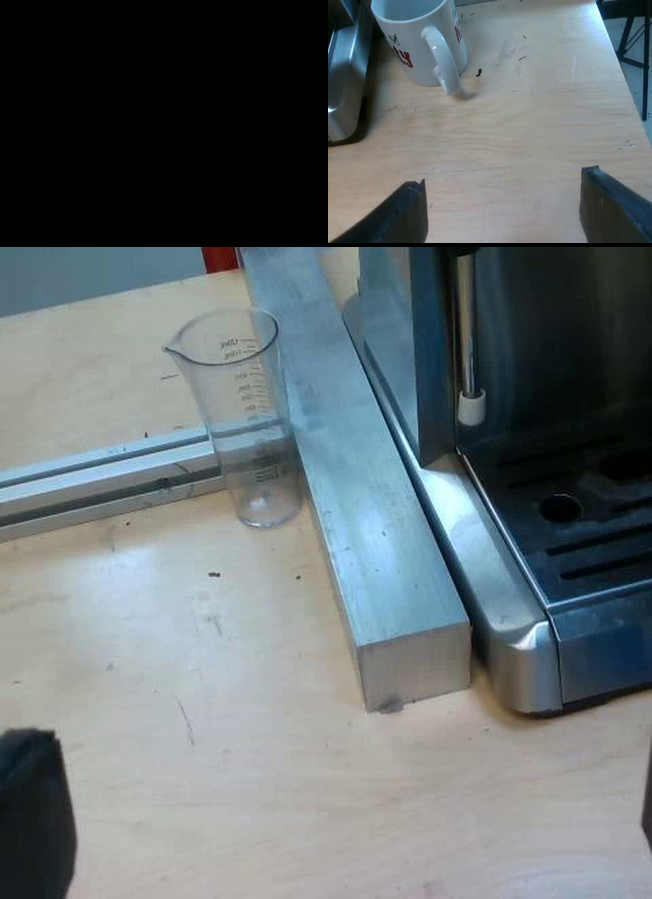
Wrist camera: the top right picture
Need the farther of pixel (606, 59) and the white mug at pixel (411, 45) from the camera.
Pixel (606, 59).
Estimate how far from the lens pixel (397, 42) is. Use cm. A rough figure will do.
32 centimetres.
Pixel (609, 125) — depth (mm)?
315 millimetres.
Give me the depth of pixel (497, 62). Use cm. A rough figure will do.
38 centimetres.
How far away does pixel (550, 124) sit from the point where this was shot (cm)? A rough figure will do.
32 centimetres.
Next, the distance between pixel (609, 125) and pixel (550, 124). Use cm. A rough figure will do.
6 centimetres.
